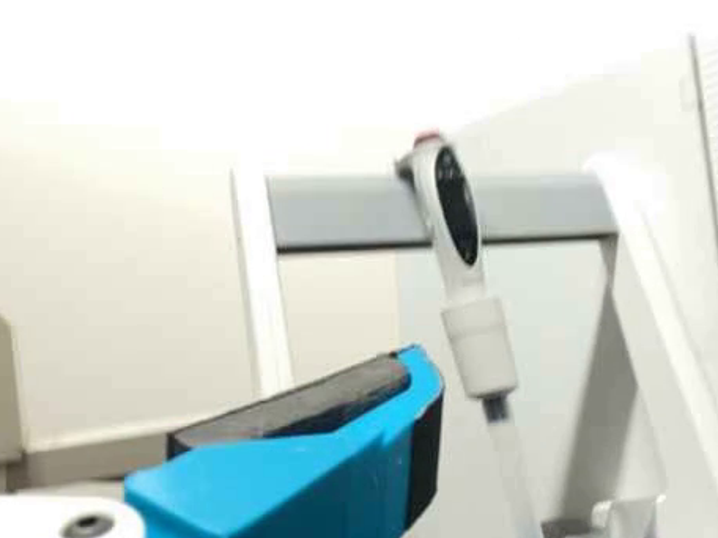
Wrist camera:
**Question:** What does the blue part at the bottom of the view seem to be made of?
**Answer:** It seems to be made of plastic.

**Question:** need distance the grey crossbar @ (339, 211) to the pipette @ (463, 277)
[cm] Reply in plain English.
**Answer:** Close to 9.2 cm.

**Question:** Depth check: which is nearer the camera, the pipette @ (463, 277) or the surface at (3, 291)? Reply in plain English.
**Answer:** The pipette @ (463, 277) is in front.

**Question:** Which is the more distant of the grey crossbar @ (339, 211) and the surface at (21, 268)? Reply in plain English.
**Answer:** The surface at (21, 268) sits farther back.

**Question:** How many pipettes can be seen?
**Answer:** There is one pipette.

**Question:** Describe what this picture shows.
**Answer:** A blue and black gripper finger is in front of a white and grey electronic pipette hanging on a grey bar between white supports.

